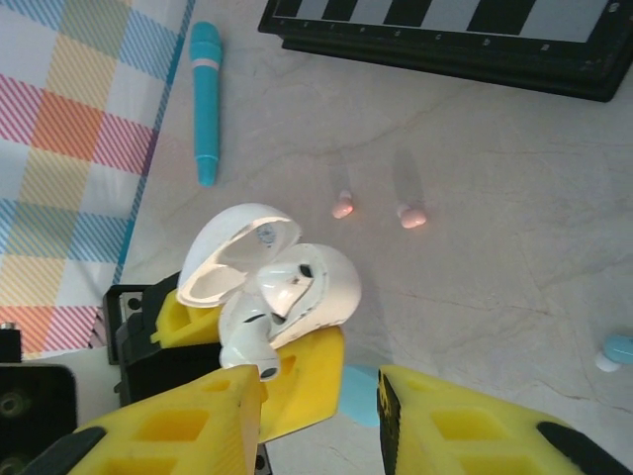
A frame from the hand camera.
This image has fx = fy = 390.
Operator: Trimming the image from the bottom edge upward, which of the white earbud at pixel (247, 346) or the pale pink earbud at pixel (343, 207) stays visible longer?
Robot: The pale pink earbud.
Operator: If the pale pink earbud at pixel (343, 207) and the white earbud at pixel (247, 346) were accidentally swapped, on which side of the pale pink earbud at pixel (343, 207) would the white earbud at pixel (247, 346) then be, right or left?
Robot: Right.
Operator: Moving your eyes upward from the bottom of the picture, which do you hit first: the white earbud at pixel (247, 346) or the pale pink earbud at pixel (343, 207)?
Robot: The white earbud.
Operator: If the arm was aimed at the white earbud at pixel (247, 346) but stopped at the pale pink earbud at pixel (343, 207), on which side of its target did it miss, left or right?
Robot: Right.
